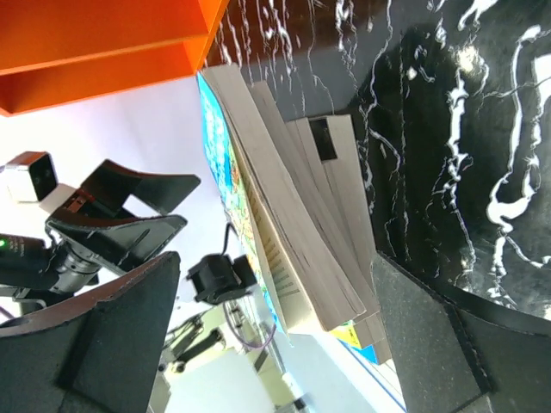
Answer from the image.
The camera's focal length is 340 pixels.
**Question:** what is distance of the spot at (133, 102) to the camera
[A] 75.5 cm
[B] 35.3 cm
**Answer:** A

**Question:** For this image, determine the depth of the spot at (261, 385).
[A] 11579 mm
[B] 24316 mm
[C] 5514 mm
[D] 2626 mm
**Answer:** D

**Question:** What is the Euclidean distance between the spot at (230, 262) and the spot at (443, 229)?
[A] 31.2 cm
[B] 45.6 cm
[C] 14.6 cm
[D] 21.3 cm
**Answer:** B

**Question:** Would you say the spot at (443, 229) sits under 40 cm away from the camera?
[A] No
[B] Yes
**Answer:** B

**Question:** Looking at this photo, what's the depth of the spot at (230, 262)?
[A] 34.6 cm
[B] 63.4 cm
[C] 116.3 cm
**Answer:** B

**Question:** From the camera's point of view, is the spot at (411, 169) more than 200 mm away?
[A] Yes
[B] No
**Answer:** A

